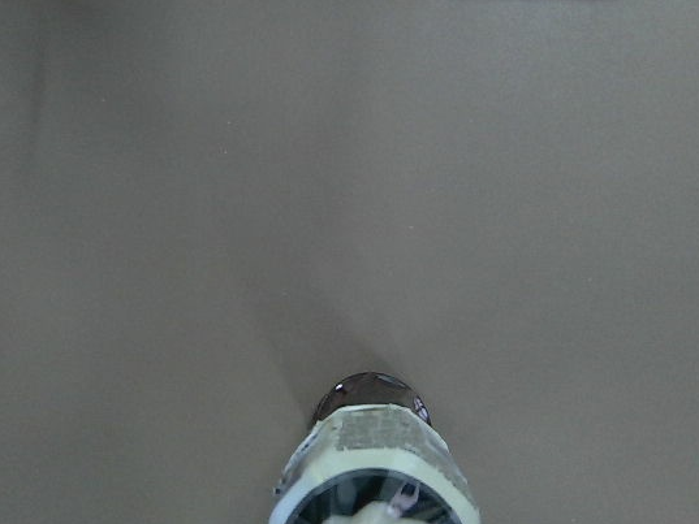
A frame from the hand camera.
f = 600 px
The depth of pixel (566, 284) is 34.3 centimeters.
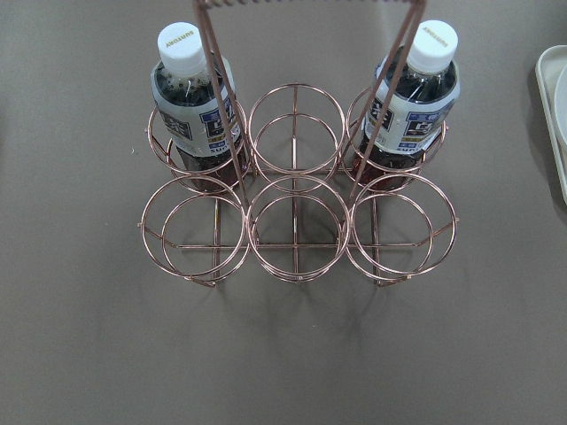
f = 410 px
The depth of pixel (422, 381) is 41.9 centimeters.
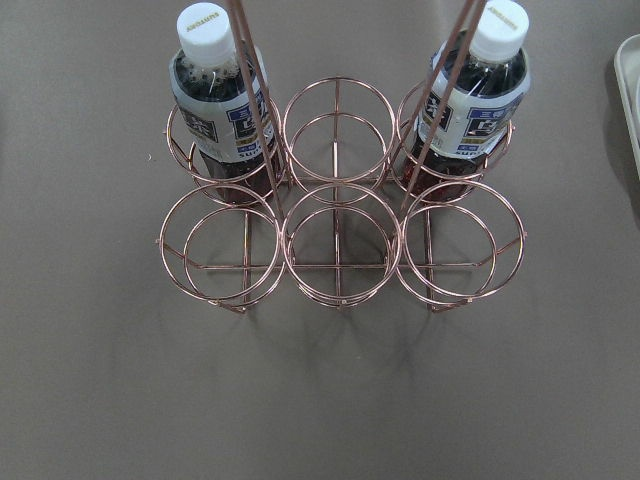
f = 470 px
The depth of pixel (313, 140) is 47.4 centimeters.
